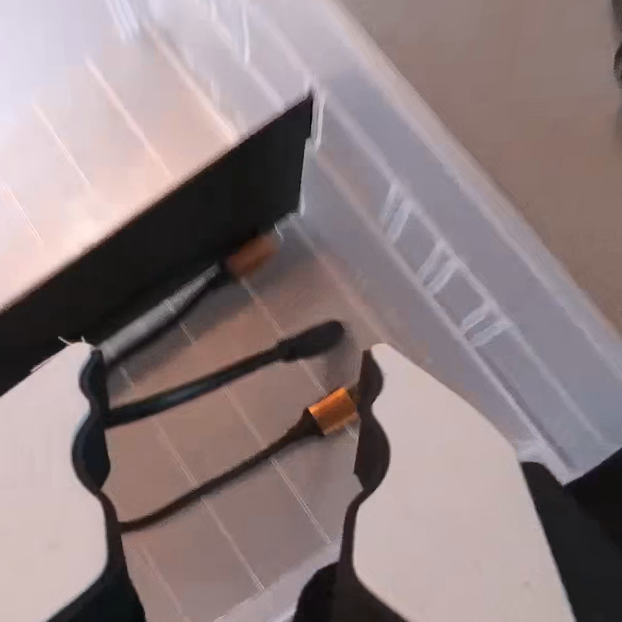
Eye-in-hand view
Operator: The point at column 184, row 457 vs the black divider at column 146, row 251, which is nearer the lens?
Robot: It's the black divider at column 146, row 251.
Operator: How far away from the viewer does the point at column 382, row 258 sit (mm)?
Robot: Around 221 mm.
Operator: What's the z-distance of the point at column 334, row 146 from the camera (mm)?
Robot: It's 206 mm away.
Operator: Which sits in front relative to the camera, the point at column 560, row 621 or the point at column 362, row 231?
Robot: Going with the point at column 560, row 621.
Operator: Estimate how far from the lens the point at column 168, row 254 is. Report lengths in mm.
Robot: Somewhere near 217 mm.
